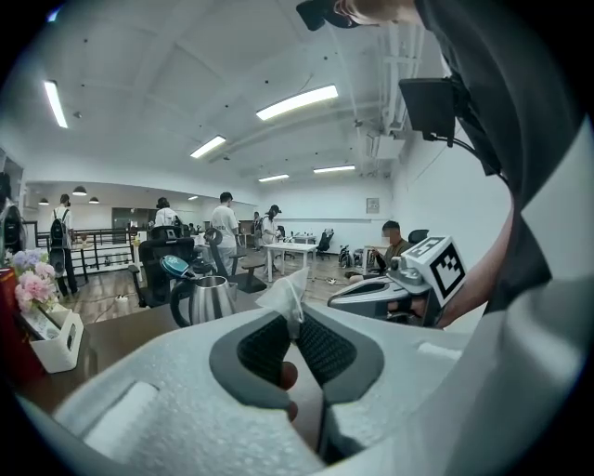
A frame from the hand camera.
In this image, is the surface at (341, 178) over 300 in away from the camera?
No
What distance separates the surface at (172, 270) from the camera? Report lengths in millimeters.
306 mm
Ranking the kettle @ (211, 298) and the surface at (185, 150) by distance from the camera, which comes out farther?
The surface at (185, 150)
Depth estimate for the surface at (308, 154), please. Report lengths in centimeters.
419.0 cm
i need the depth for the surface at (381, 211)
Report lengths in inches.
181.7 in
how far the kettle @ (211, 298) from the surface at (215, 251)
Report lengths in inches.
42.1 in
